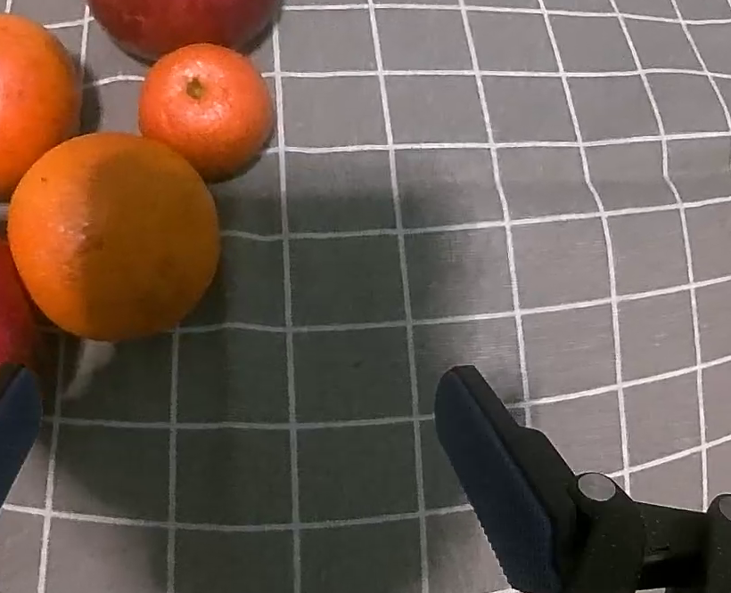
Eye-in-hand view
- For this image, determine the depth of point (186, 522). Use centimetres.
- roughly 15.3 cm
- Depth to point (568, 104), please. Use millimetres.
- roughly 208 mm
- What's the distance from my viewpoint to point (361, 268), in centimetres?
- roughly 18.7 cm
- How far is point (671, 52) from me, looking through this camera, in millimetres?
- roughly 213 mm
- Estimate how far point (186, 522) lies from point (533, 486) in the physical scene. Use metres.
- roughly 0.113 m
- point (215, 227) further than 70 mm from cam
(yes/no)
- yes
